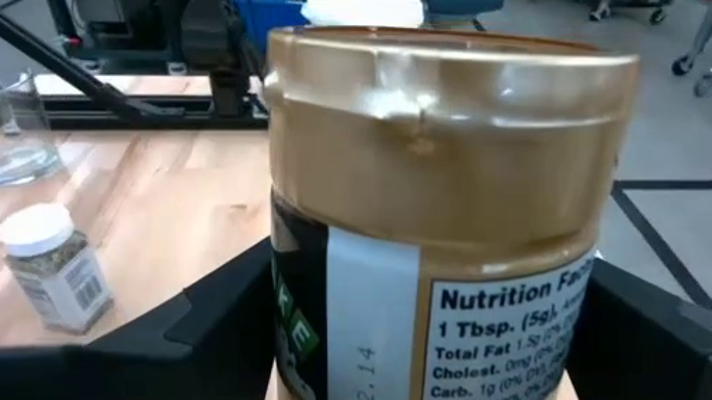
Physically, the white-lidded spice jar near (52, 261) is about 0.11 m in length.
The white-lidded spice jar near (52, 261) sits 0.34 m from the camera.
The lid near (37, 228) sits 0.34 m from the camera.
